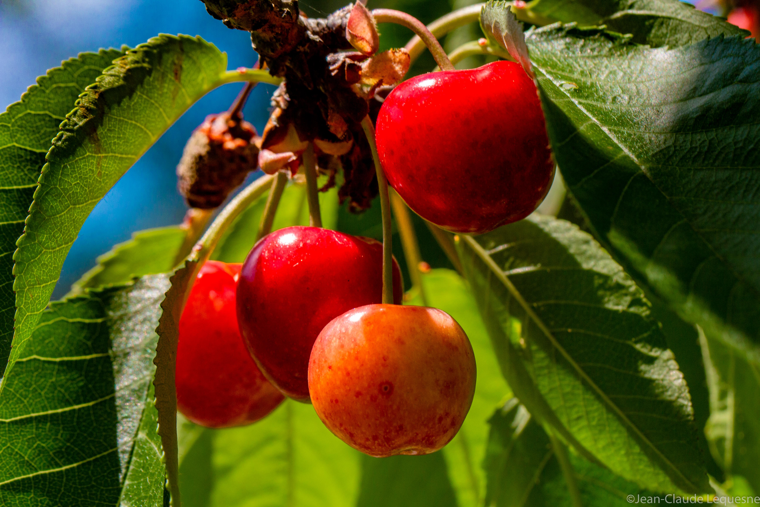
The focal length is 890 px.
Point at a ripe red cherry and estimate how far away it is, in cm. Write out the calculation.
Position in the image: (467, 147)
Edge pixels: (380, 112), (550, 180)
Span in the image = √((550 − 380)² + (180 − 112)²) = 183 px
Physical span ≈ 2.1 cm
Distance = focal length × physical span / span in the image = 890 × 2.1 / 183 = 10.2 cm
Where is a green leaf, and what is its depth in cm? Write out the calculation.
Position in the image: (106, 153)
Edge pixels: (3, 385), (188, 38)
Span in the image = √((188 − 3)² + (385 − 38)²) = 393 px
Physical span ≈ 5.1 cm
Distance = focal length × physical span / span in the image = 890 × 5.1 / 393 = 11.5 cm
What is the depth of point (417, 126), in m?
0.105
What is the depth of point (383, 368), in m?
0.103
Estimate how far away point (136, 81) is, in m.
0.119
